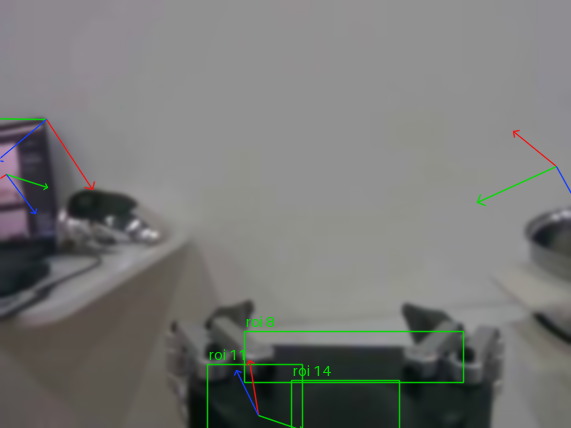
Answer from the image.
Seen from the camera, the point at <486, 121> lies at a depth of 623 mm.
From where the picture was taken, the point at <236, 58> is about 700 mm away.
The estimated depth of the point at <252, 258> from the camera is 759 mm.
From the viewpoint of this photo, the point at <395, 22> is 631 mm away.
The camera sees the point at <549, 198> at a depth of 621 mm.
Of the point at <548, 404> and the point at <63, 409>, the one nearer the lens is the point at <548, 404>.
